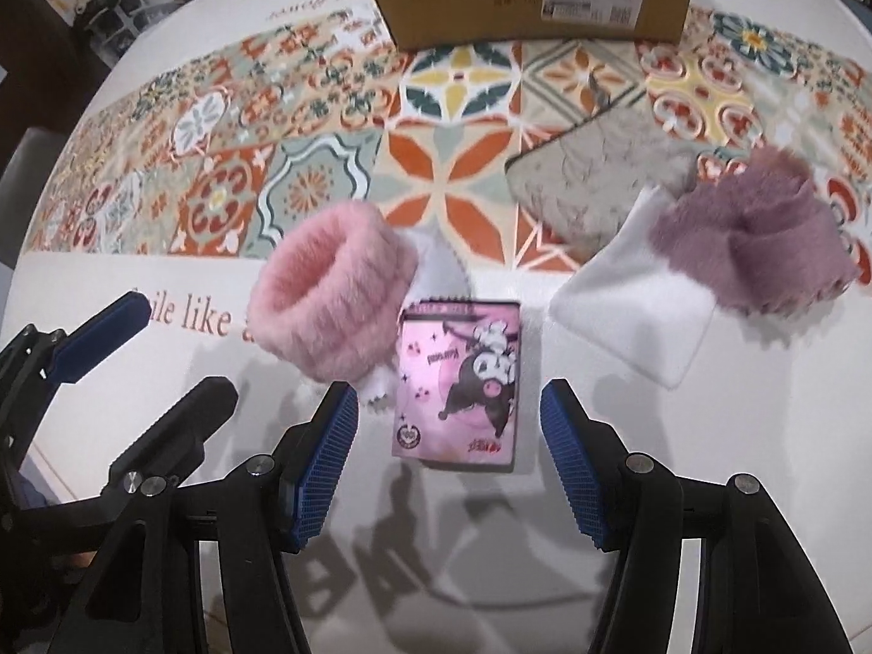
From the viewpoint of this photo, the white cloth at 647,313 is 17.5 centimeters away.
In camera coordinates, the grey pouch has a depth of 18.8 centimeters.
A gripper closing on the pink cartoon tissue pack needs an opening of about 4.9 centimeters.
